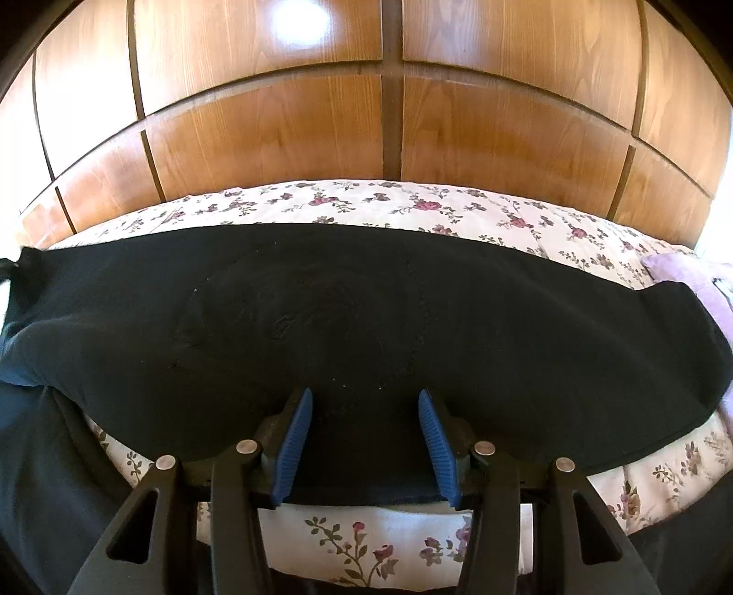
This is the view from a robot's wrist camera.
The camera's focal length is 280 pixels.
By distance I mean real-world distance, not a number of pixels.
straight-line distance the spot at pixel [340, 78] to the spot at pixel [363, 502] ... 0.389 m
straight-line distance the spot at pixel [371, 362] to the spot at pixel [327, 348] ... 0.022 m
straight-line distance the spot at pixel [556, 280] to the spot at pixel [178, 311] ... 0.263 m
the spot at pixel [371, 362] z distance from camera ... 0.130 m
